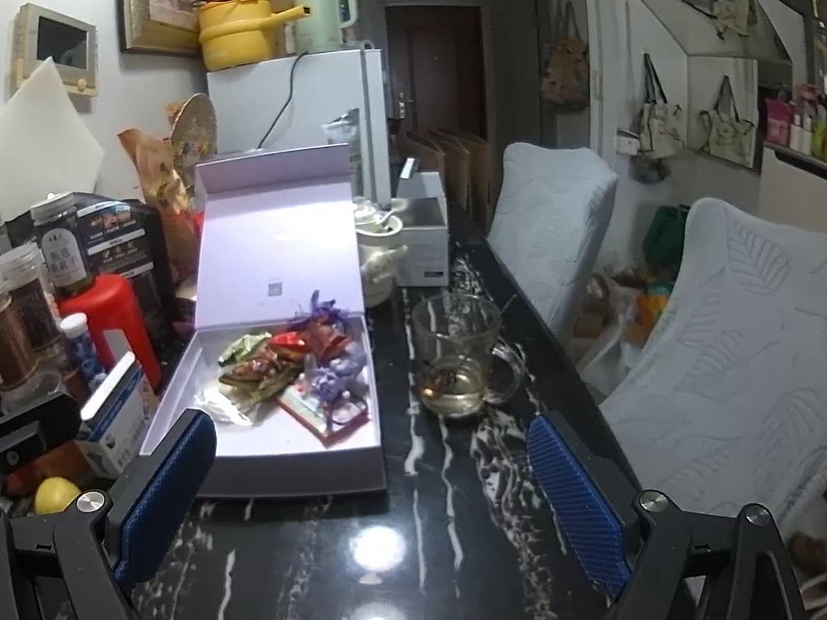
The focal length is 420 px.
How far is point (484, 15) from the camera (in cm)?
321.8
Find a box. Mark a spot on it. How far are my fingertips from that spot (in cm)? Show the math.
Where the fingertips would meet: at (375, 408), depth ~ 12.9 cm
Box: at (423, 267), depth ~ 69.2 cm
Ahead = object depth - fingertip depth = 69.2 - 12.9 = 56.3 cm
Right of the fingertips ~ 8.5 cm
Down from the fingertips ~ -8.1 cm
Straight-line distance = sqrt(ahead**2 + right**2 + down**2) = sqrt(56.3**2 + 8.5**2 + (-8.1)**2) = 57.5 cm
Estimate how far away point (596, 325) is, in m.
1.710
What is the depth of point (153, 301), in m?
0.540
